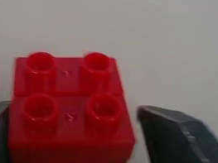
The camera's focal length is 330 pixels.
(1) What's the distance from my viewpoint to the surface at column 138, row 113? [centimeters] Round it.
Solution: Approx. 11 centimeters
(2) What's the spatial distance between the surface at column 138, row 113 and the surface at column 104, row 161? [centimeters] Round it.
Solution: Approx. 3 centimeters
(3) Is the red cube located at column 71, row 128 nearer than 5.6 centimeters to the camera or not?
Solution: No
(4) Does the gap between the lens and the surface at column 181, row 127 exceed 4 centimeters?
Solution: Yes
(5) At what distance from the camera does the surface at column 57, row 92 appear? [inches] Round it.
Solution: Approx. 4 inches
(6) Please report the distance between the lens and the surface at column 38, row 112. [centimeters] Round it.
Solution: Approx. 8 centimeters
